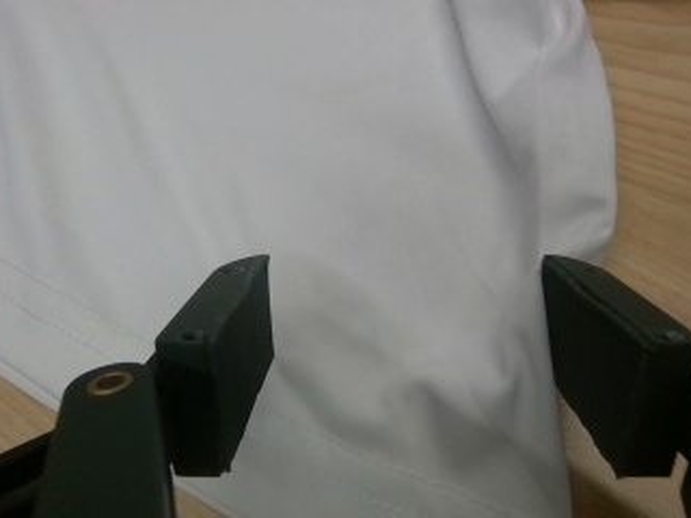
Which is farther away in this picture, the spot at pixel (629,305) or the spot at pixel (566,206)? the spot at pixel (566,206)
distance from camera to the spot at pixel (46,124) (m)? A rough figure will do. 0.18 metres
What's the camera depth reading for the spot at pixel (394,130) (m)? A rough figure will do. 0.14 metres
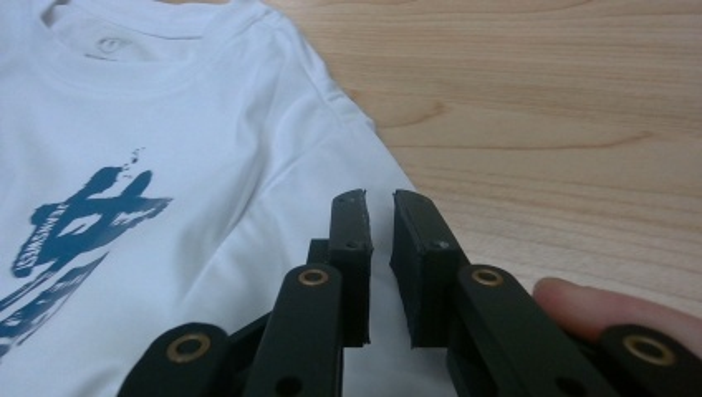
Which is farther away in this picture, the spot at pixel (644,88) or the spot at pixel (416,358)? the spot at pixel (644,88)
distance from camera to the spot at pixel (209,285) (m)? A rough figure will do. 0.10 metres
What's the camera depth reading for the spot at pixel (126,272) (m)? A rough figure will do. 0.11 metres
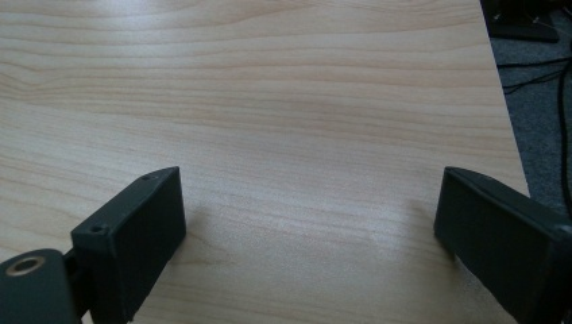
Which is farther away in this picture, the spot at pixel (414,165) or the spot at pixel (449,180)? the spot at pixel (414,165)
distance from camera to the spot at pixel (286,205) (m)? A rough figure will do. 0.10 metres
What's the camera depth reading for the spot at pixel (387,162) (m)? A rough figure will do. 0.11 metres
